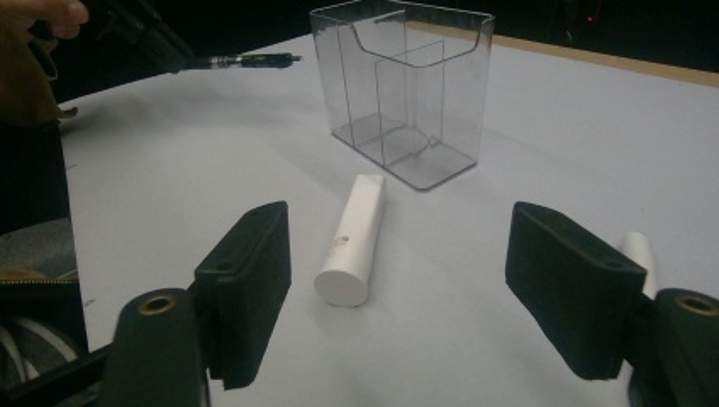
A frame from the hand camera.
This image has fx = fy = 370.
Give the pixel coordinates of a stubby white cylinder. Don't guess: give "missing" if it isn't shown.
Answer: (x=351, y=238)
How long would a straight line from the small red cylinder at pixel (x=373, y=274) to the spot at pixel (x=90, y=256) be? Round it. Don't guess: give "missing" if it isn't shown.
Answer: missing
